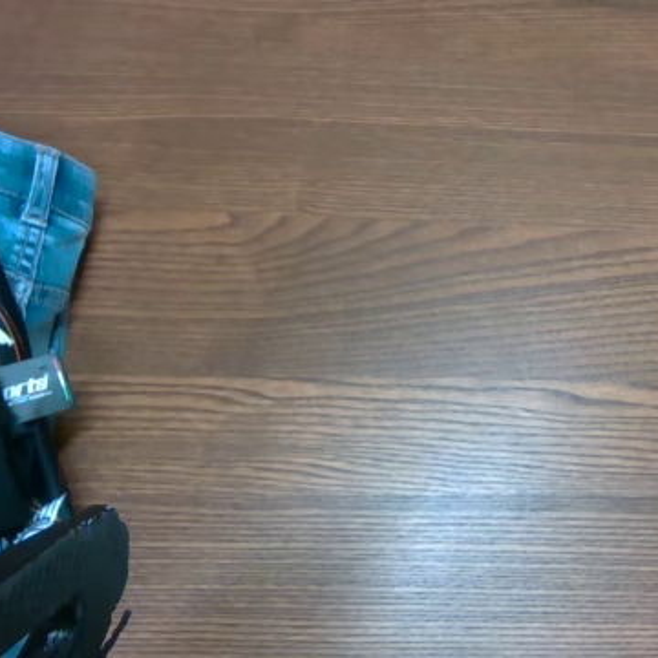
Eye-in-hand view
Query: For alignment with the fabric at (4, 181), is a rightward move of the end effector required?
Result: no
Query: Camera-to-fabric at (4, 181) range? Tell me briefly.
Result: Depth: 33.1 centimetres.
